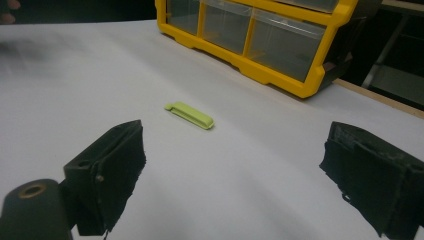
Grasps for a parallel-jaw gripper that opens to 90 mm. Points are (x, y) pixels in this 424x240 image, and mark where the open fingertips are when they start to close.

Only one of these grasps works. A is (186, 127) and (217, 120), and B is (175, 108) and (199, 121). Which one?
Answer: A

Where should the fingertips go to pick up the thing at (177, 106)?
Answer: [[179, 127], [198, 107]]

